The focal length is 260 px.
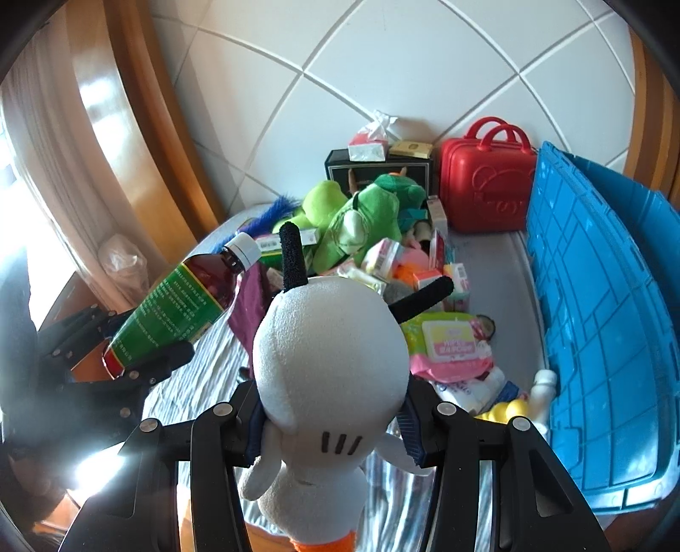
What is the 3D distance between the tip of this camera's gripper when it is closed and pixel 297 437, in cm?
5.5

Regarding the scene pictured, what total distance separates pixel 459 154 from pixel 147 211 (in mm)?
921

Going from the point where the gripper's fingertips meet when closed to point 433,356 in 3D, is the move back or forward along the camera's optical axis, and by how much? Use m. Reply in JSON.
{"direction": "forward", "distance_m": 0.192}

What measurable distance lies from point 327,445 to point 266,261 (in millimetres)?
427

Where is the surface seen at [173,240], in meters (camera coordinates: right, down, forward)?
(-0.555, -0.159, 0.762)

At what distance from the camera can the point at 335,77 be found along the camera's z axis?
530 millimetres

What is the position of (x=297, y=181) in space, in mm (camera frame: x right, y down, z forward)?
(-118, -337, 781)

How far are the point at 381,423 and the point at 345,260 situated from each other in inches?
15.97

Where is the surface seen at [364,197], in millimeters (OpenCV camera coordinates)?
(53, -161, 448)

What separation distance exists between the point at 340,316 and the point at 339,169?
0.581 m

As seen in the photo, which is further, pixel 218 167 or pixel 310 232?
pixel 218 167

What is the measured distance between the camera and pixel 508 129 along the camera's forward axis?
1.344ft

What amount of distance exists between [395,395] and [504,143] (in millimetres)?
662

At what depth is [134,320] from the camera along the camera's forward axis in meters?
0.141

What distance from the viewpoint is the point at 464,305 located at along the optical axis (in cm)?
42.1

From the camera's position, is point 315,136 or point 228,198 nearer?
point 315,136

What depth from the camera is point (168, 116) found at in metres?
0.510

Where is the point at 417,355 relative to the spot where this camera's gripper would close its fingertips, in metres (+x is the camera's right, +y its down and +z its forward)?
(0.105, 0.051, 0.185)

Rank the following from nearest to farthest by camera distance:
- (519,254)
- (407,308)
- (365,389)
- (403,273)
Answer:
(365,389) → (407,308) → (403,273) → (519,254)

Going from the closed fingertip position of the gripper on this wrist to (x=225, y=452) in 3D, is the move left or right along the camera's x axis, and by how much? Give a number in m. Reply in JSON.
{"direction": "left", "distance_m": 0.034}

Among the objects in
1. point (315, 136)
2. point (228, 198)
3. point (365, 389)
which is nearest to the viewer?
point (365, 389)

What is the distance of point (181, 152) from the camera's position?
0.596 metres

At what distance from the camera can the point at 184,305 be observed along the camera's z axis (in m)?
0.154

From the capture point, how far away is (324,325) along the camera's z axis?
79 mm

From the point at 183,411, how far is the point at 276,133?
0.758m

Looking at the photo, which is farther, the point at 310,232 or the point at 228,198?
the point at 228,198

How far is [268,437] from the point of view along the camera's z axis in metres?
0.081
